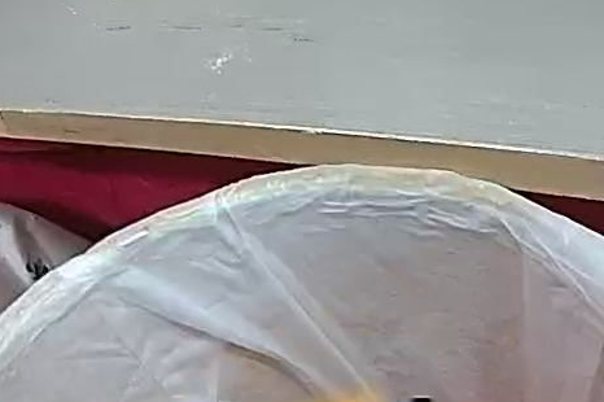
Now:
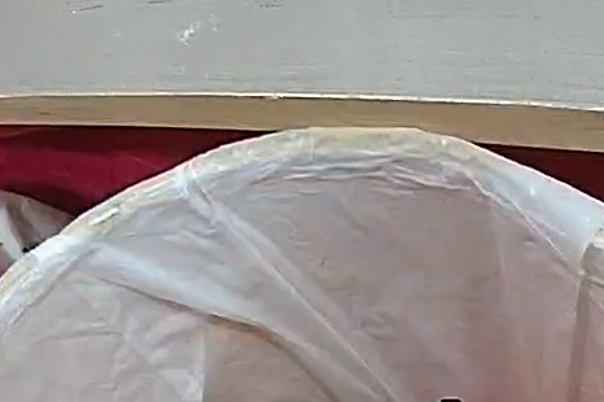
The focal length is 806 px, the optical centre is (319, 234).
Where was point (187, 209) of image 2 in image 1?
[215, 237]
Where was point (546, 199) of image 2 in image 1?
[579, 247]
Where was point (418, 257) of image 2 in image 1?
[439, 296]
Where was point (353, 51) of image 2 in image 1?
[388, 91]
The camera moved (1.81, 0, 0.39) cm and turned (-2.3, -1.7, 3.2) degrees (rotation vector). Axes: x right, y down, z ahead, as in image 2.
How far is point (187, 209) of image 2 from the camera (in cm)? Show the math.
Match in image 1: (215, 237)
Lens distortion: small
Corrected for the turn = (215, 237) rotated by (2.3, 1.7, -3.2) degrees = (239, 210)
Shift in x = 239 − 187 = 52 px
Pixels from centre = 239 − 319 = -80 px
Depth = (focal length × move right − pixels from centre × move ahead) / shift = (806 × 1.81 − (-80) × 0.39) / 52 = (1458.86 − (-31.2)) / 52 = 1490.06 / 52 = 28.7 cm
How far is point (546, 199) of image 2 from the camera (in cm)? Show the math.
Match in image 1: (579, 247)
Lens distortion: too large to triangulate
Estimated depth ≈ 21.7 cm
